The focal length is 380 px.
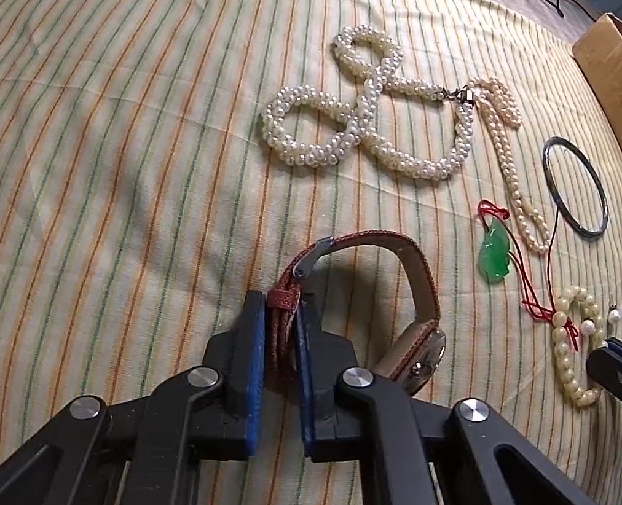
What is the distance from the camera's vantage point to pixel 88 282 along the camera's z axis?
0.109 metres

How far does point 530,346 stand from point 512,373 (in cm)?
1.7

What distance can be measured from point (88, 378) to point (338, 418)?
8.0 centimetres

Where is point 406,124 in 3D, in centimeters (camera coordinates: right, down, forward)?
(4.7, -6.0, 17.0)

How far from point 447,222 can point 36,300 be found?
0.163 m

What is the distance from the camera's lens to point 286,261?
0.433 feet

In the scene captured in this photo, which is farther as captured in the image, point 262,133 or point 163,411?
point 262,133

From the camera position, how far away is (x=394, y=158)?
15.5cm

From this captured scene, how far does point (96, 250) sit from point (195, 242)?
0.113ft

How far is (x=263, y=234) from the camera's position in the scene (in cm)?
13.2

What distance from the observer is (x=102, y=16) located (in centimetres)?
13.8

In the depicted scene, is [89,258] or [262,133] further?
[262,133]

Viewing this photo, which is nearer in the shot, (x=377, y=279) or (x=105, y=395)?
(x=105, y=395)

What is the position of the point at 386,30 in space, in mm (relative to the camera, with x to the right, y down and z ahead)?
(47, -127, 191)

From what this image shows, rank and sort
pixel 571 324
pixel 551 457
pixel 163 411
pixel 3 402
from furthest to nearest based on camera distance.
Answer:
pixel 571 324, pixel 551 457, pixel 3 402, pixel 163 411

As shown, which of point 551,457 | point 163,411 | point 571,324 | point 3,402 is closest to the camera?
point 163,411

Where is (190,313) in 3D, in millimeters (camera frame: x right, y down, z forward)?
(-38, 20, 118)

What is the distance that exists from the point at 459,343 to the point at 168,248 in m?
0.116

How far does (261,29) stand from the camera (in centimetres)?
16.3

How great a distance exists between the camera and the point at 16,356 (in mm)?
94

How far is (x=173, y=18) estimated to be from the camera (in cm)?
15.0

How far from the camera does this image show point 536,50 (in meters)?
0.246

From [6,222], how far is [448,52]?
9.76 inches
